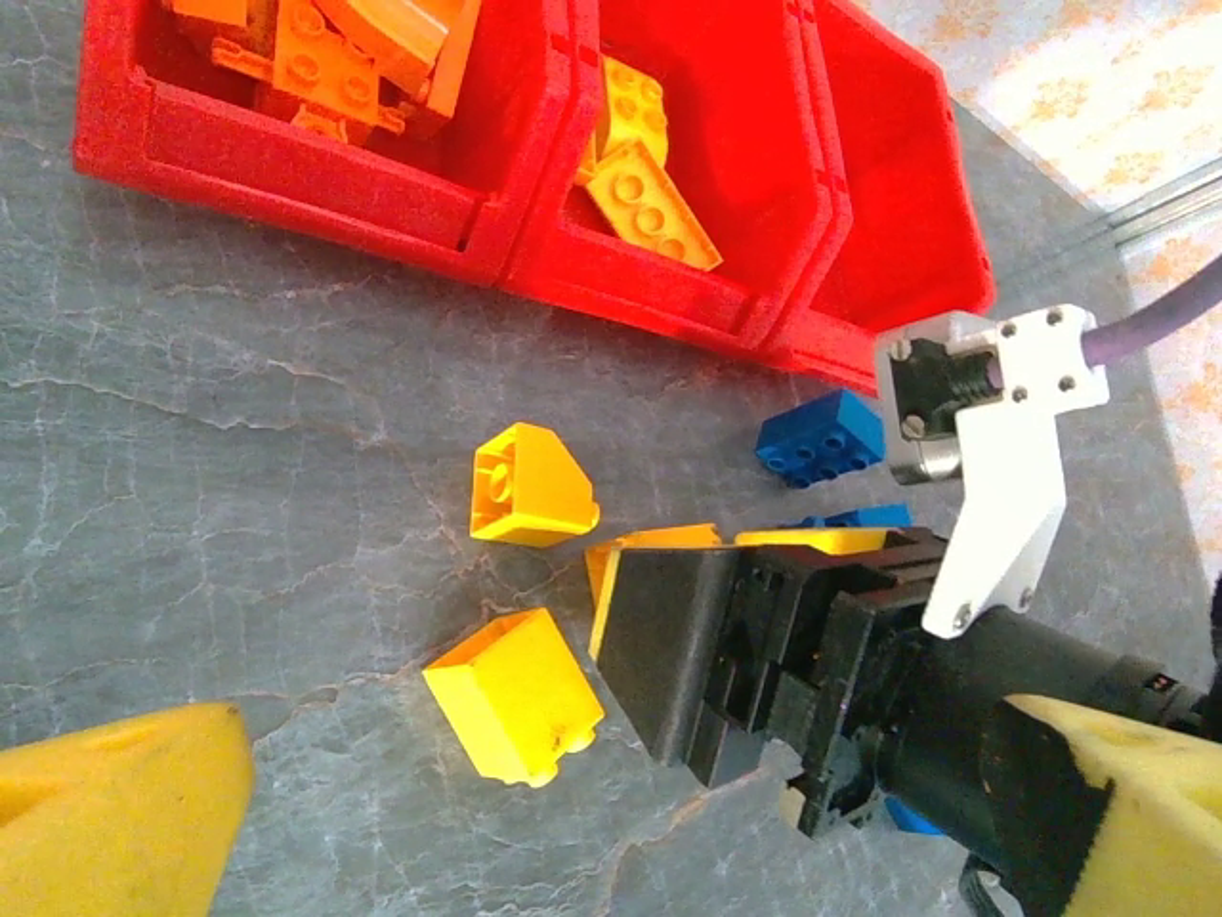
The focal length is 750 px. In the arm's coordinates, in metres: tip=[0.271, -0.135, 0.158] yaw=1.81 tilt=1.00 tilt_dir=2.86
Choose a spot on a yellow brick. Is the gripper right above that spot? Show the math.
Yellow brick: at (510, 688)
Where the gripper would land: (291, 743)
Offset right in the image: about 0.050 m
Offset up in the image: about 0.015 m
Image right, in the arm's axes = (cos(yaw), sin(yaw)) = (cos(1.81), sin(1.81)) = (-0.237, 0.972)
Image up, in the arm's axes = (-sin(yaw), cos(yaw)) = (-0.972, -0.237)
Move = offset right * image right + offset up * image up = 0.050 * (-0.237, 0.972) + 0.015 * (-0.972, -0.237) = (-0.026, 0.045) m
Goal = tip + move = (0.271, -0.135) + (-0.026, 0.045) = (0.245, -0.090) m
Length of the move = sqrt((-0.026)^2 + 0.045^2) = 0.052 m
Lined up (within 0.02 m)? 0.052 >= 0.02, so no
